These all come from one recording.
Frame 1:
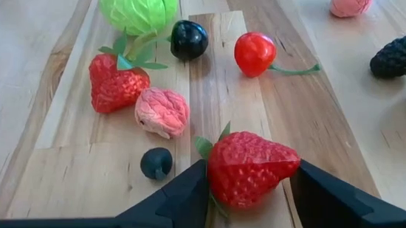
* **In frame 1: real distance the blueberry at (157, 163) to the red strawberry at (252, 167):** 4.6 cm.
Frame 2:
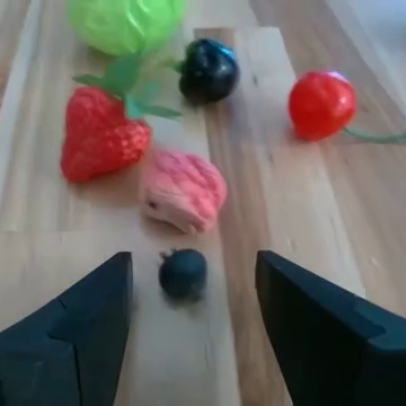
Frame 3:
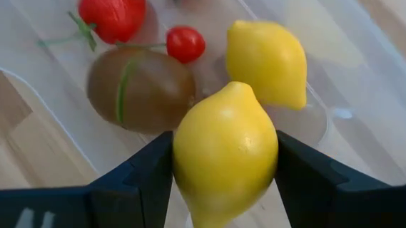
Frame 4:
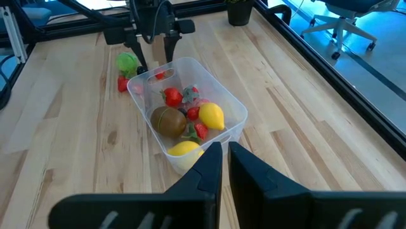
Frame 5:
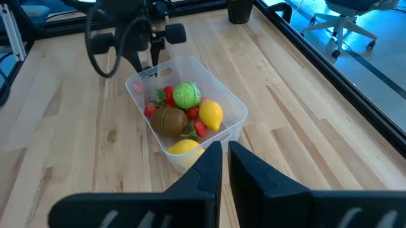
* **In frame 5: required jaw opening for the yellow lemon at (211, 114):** 4.2 cm.
